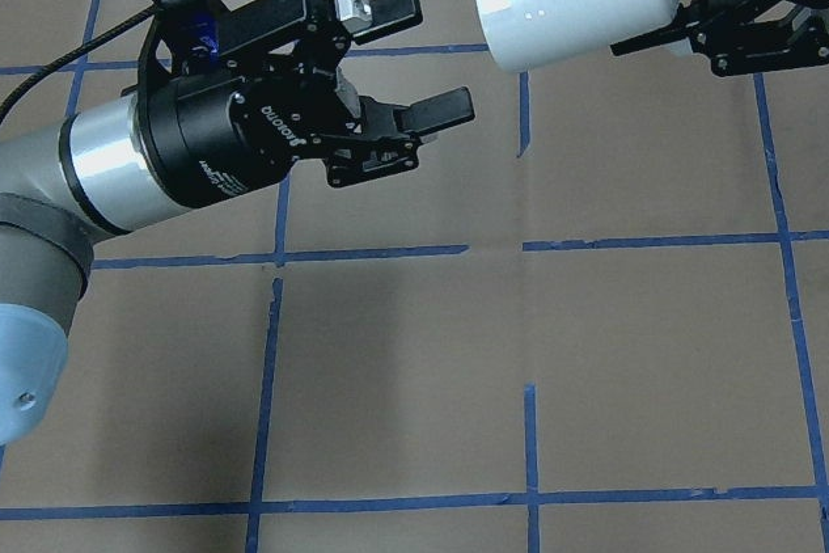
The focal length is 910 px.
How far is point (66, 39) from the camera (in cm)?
101.7
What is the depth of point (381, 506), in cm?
79.0
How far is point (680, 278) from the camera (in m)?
0.862
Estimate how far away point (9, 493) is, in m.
0.811
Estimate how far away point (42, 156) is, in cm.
51.6
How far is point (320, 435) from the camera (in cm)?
82.2
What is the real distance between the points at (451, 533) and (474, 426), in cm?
9.4
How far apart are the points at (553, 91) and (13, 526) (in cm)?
64.9
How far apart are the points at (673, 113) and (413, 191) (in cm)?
27.8
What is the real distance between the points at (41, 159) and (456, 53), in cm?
54.1
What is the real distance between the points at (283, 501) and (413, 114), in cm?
40.5
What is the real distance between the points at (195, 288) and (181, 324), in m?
0.038
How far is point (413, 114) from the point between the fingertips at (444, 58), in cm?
5.7
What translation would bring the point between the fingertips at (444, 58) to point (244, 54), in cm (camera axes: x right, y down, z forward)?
-9.8, 0.9, -5.0
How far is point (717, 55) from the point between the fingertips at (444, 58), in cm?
15.3
